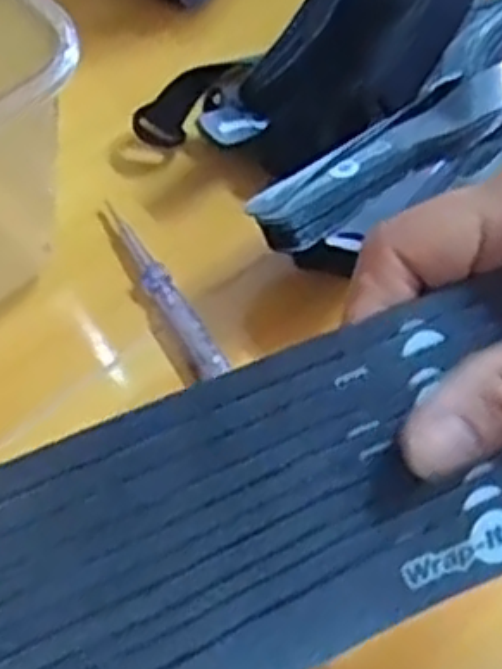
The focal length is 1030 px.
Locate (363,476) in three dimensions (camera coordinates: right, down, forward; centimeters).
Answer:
(2.7, 3.4, 24.7)

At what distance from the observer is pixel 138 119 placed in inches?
19.42

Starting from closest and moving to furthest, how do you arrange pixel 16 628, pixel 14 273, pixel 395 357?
pixel 16 628 → pixel 395 357 → pixel 14 273

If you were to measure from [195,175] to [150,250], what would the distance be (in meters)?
0.043

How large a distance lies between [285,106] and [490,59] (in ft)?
0.327

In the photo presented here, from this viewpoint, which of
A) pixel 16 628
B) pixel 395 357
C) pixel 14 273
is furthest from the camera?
pixel 14 273

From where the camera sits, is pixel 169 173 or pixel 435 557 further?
pixel 169 173

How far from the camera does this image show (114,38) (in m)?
0.527

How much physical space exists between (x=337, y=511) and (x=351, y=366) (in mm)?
34

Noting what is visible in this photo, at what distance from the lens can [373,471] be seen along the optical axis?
248 mm

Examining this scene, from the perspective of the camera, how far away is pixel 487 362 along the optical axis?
238 mm

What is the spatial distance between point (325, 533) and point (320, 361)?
0.040 meters

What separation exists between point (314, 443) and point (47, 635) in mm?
73

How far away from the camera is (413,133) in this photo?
0.443 m

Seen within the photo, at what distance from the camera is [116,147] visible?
1.660 feet

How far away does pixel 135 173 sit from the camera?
0.504 meters

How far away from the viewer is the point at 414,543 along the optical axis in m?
0.247

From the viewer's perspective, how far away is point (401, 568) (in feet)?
0.807

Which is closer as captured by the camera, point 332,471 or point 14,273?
point 332,471

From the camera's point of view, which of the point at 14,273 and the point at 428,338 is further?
the point at 14,273

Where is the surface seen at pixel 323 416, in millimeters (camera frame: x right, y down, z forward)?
(17, 19, 245)

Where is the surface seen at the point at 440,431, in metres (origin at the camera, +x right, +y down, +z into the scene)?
(0.043, 0.022, 0.236)

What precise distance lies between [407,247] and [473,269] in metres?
0.018
